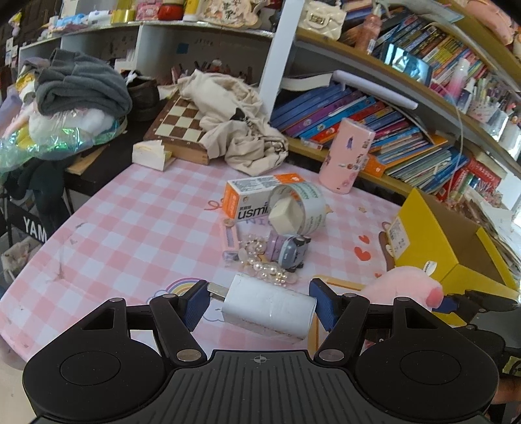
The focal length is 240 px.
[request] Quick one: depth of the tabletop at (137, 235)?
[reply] 0.304 metres.
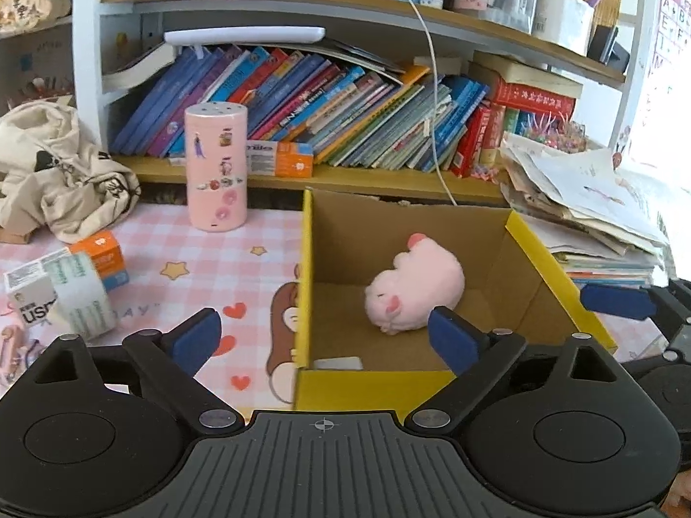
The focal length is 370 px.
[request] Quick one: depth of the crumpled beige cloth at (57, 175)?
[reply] 0.415 metres.
